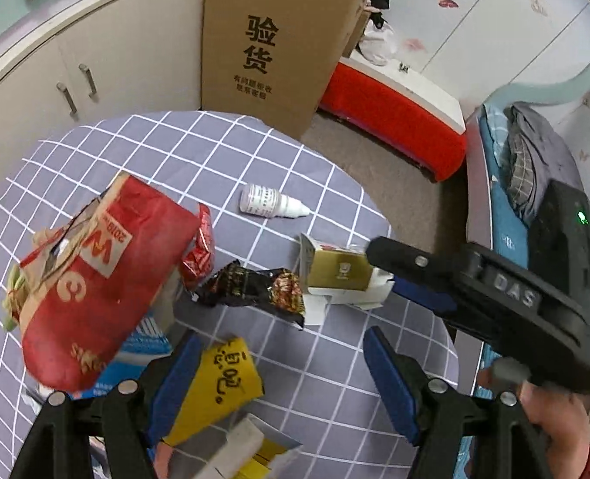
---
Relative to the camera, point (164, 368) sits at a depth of 76 mm.
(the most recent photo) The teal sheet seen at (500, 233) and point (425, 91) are 765 mm apart.
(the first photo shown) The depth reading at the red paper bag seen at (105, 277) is 103 mm.
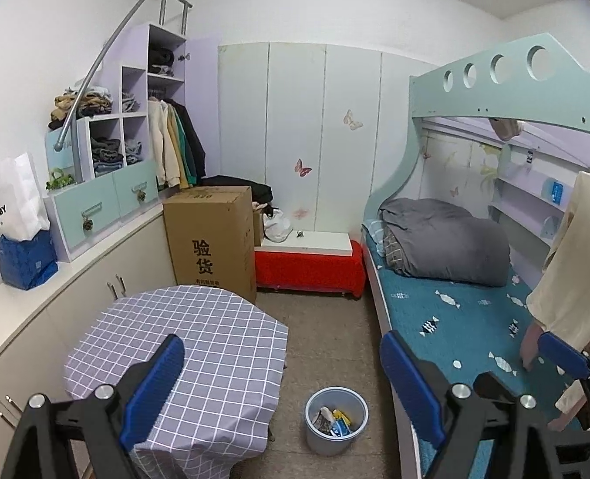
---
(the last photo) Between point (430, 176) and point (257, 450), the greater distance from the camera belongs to point (430, 176).
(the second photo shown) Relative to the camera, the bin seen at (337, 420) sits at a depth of 938 mm.
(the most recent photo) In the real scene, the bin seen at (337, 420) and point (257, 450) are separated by 679 mm, point to point.
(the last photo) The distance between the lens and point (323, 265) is 1846 mm.
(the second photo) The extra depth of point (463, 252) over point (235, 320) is 635 mm.
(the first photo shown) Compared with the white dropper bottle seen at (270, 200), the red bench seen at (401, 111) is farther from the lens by 869 mm.
